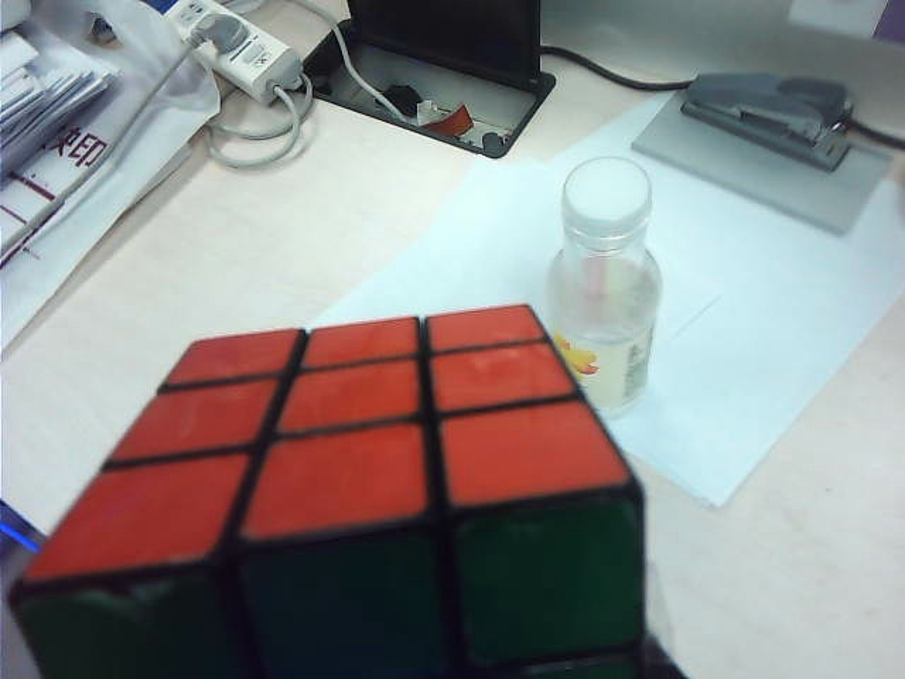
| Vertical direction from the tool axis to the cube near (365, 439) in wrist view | up |
